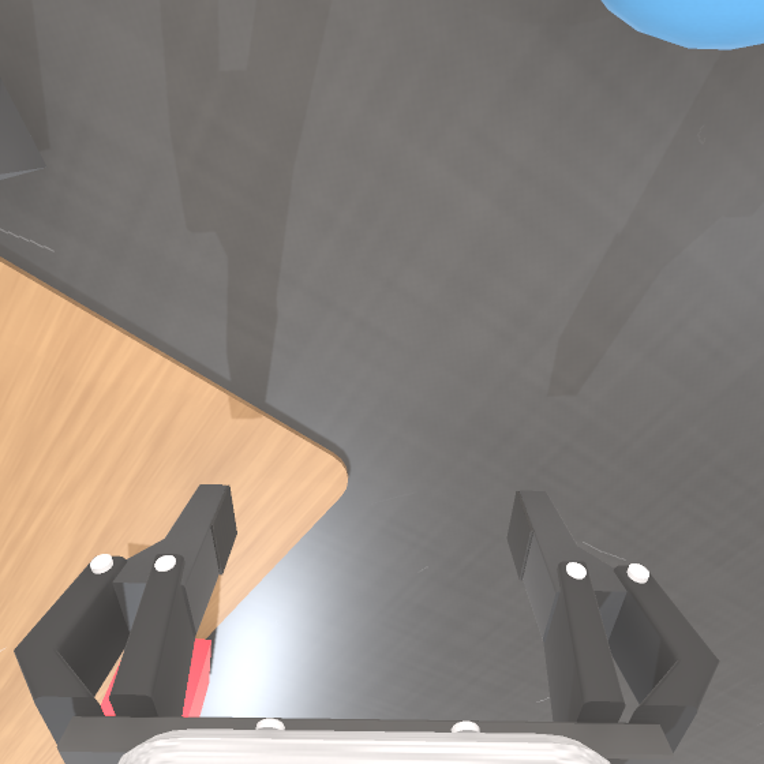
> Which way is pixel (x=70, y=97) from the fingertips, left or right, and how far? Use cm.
7 centimetres left.
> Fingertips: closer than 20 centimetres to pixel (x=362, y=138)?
Yes.
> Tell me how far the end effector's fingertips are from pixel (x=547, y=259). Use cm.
9 centimetres.
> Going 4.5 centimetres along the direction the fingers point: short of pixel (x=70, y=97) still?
No.
